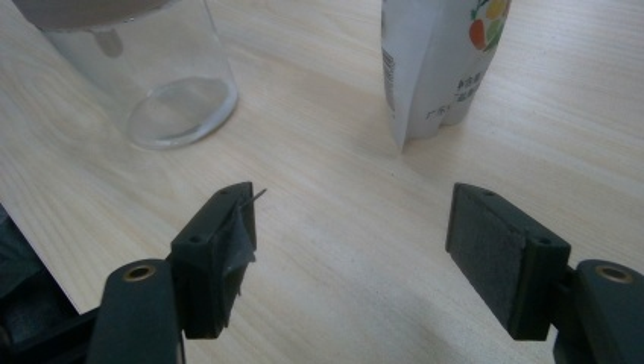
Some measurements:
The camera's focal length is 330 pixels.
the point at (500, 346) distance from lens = 0.119 m
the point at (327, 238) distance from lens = 0.154 m
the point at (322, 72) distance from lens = 0.235 m
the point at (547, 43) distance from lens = 0.229 m
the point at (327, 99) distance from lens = 0.216 m
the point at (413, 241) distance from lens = 0.148 m
